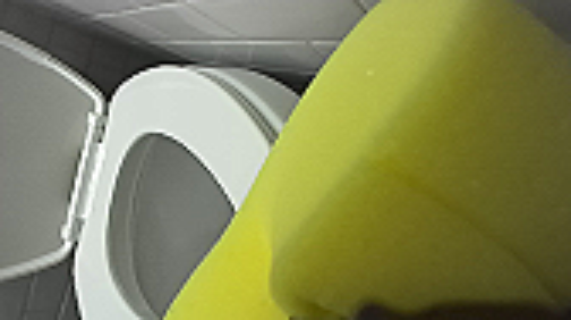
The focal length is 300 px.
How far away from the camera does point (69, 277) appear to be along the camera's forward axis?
0.782 meters

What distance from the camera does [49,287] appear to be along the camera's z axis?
0.748m

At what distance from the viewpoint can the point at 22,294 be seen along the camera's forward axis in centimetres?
71.1

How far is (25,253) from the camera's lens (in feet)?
1.495

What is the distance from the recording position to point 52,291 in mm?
755

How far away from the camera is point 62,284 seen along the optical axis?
76.9 cm

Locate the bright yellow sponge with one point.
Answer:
(426, 161)

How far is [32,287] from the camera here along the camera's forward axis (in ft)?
2.370
